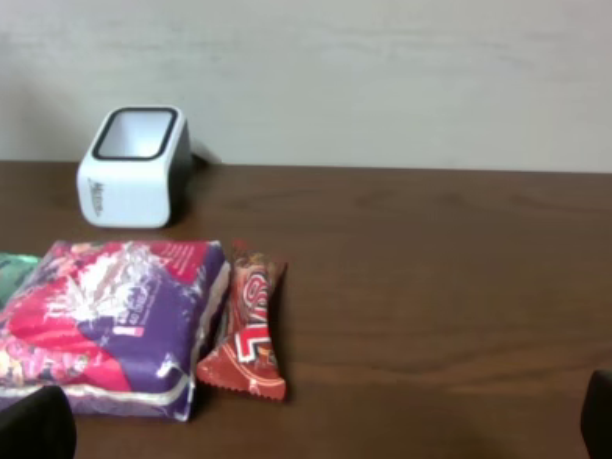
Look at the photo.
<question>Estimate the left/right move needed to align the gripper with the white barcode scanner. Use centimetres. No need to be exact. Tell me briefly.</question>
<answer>It's 17 centimetres to the left.</answer>
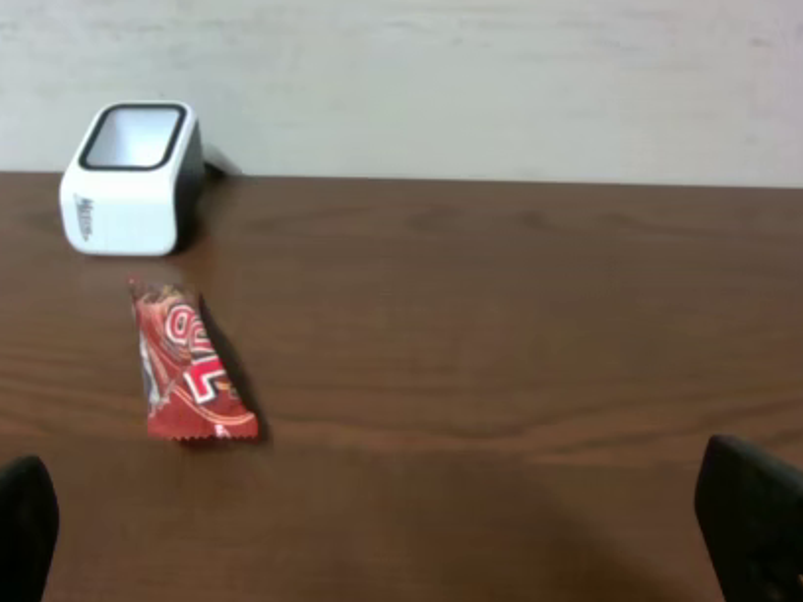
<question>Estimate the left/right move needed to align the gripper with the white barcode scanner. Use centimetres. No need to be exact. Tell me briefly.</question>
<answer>It's 17 centimetres to the left.</answer>
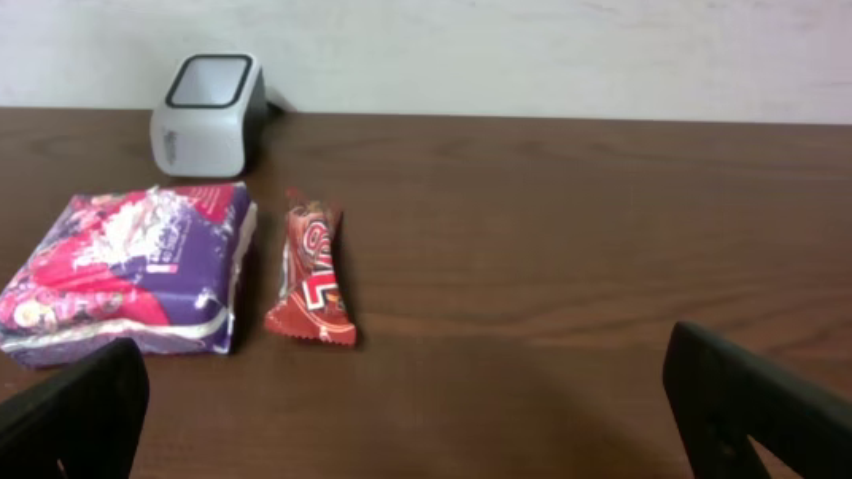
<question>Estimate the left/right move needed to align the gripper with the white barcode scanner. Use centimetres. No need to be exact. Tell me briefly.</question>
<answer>It's 17 centimetres to the left.</answer>
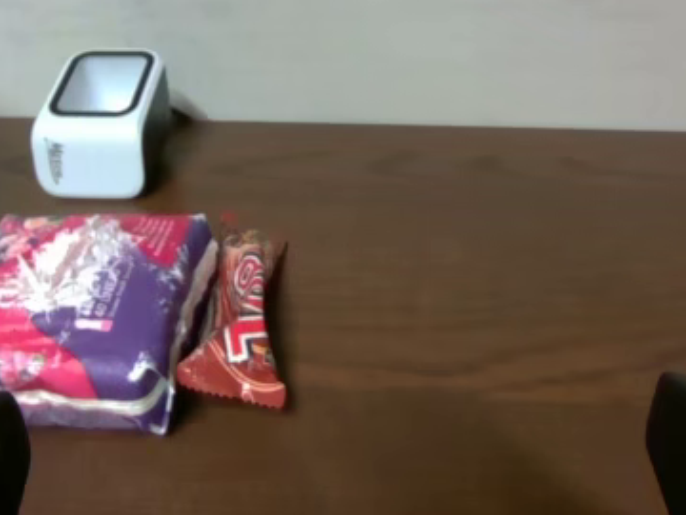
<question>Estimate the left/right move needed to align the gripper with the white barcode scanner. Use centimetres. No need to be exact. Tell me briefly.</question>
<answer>It's 17 centimetres to the left.</answer>
